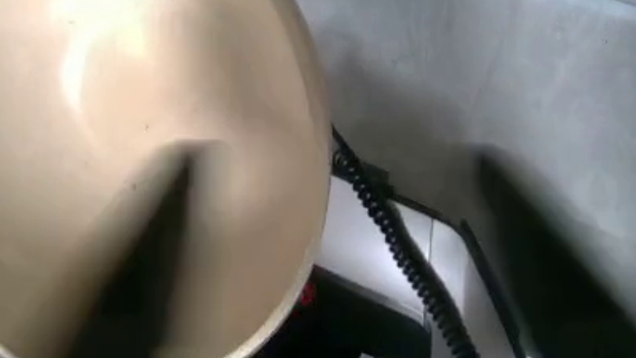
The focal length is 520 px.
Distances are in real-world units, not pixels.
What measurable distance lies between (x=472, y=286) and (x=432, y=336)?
60mm

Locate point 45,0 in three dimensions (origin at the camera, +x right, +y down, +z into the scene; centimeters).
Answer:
(-9.3, -6.1, 17.4)

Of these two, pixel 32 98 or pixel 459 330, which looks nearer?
pixel 32 98

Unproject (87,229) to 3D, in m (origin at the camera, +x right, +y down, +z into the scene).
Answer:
(-0.090, 0.020, 0.199)

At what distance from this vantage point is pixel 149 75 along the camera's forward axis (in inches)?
7.46

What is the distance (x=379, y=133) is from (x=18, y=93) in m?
0.581

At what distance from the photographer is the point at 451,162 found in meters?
0.712

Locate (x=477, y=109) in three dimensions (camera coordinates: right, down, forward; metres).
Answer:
(0.211, -0.093, 0.699)

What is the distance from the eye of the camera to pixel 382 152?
0.733 metres

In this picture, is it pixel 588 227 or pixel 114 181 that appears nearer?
pixel 114 181

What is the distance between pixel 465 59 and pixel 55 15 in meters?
0.603

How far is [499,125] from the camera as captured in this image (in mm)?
695

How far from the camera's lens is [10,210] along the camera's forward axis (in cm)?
18.6

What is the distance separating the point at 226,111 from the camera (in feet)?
0.633

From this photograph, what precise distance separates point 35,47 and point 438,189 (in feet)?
1.974

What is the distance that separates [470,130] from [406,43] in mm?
145

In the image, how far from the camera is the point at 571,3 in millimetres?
665

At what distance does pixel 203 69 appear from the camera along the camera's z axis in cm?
18.6

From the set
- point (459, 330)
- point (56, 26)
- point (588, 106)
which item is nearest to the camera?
point (56, 26)

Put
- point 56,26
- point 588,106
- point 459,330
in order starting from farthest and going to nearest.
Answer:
point 588,106
point 459,330
point 56,26

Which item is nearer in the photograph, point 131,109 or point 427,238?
point 131,109

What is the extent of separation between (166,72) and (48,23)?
1.71 inches

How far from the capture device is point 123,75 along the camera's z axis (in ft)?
0.624
